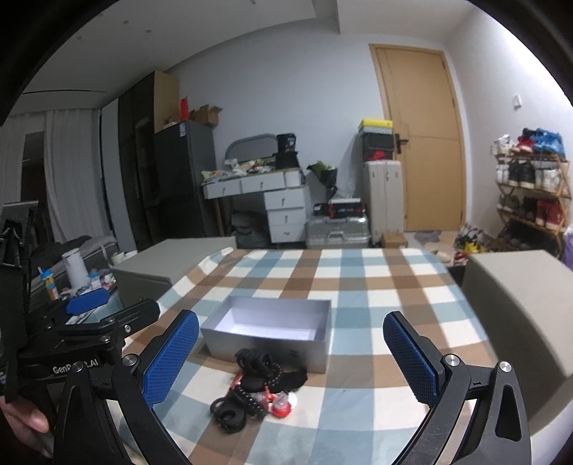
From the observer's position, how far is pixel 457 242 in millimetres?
1530

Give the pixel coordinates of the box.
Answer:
(269, 333)

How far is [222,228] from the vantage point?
2.249 m

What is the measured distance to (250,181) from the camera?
183.8 centimetres

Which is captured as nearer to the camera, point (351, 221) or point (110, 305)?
point (110, 305)

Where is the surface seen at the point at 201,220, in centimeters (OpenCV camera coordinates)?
(-89.5, -27.4, 205.4)

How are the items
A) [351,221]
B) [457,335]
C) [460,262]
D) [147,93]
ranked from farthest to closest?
[147,93] → [351,221] → [460,262] → [457,335]

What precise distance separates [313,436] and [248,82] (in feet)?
8.988

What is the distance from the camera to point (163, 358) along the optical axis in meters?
0.071

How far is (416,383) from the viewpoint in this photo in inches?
2.68

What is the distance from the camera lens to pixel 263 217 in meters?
2.226

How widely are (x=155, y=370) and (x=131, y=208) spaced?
3.091 m

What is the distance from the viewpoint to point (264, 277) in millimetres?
584

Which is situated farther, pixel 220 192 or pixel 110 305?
pixel 220 192

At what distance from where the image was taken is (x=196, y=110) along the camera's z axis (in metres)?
1.989

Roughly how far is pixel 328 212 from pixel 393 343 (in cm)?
161.3

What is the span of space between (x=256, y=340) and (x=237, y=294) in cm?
25.5

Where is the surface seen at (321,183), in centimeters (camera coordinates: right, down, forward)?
(28.8, -64.1, 212.3)
